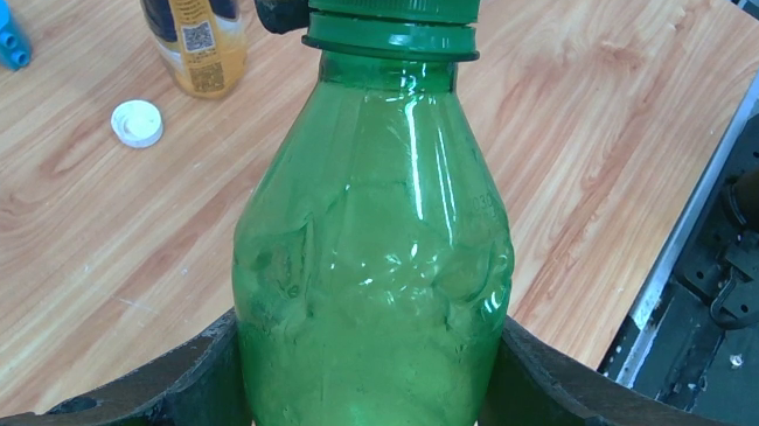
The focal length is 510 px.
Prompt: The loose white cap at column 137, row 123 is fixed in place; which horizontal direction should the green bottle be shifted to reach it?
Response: left

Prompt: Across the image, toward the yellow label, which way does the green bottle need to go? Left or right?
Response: left

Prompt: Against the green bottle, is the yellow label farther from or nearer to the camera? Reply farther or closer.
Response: farther

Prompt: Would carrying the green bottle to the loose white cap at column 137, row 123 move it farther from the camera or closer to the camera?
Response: farther

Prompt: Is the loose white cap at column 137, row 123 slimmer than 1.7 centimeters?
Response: no

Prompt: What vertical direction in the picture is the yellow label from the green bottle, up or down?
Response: up

